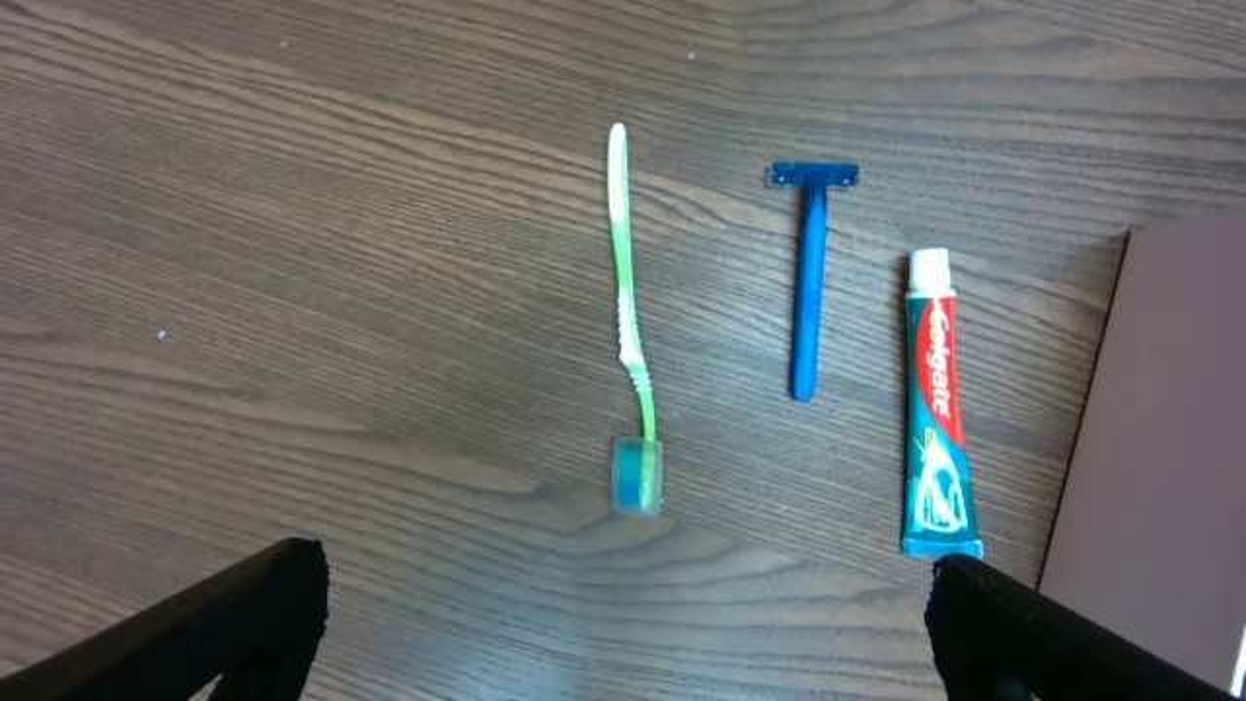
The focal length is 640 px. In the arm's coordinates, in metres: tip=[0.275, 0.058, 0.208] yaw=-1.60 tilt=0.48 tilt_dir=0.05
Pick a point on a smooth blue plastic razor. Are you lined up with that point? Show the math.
Smooth blue plastic razor: pixel (814, 176)
Where the gripper would land: (639, 431)
Offset right in the image ≈ 0.081 m
Offset up in the image ≈ 0.121 m
Image right, in the arm's axes = (cos(yaw), sin(yaw)) = (cos(-1.60), sin(-1.60)) = (-0.029, -1.000)
Image up, in the arm's axes = (-sin(yaw), cos(yaw)) = (1.000, -0.029)
Move = offset right × image right + offset up × image up = 0.081 × (-0.029, -1.000) + 0.121 × (1.000, -0.029) = (0.119, -0.085) m
Target = tip + move = (0.275, 0.058) + (0.119, -0.085) = (0.394, -0.027) m
Length of the move = √(0.119² + (-0.085)²) = 0.146 m
Lined up (within 0.02 m)? 0.146 ≥ 0.02, so no
